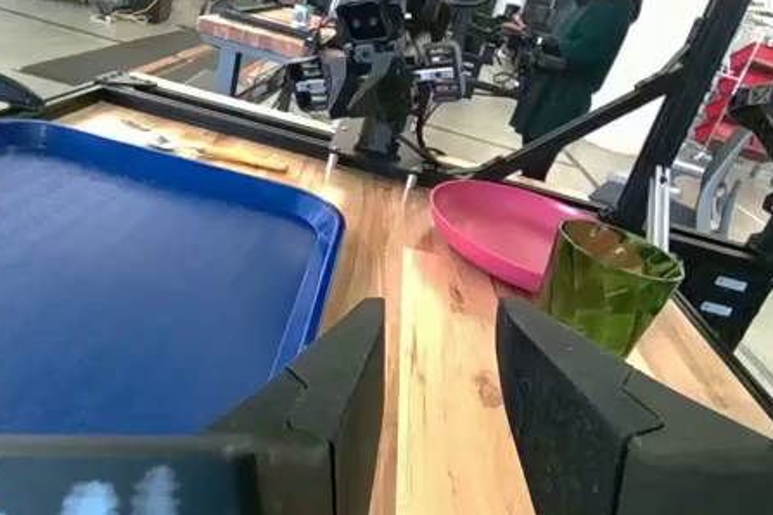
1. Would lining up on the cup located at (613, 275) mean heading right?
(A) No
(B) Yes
B
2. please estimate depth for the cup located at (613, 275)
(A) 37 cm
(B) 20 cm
A
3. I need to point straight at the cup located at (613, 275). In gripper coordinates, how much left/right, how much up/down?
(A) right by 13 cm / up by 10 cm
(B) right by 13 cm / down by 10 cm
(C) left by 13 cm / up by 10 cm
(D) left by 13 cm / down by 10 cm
B
